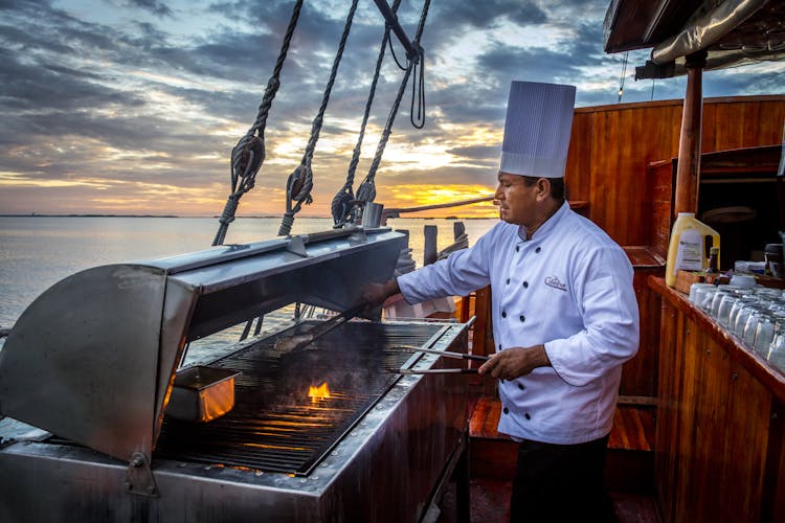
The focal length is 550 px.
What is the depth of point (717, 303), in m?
2.30
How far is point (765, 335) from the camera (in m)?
1.71
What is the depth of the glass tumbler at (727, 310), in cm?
217.4
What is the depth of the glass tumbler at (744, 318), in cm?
194.4
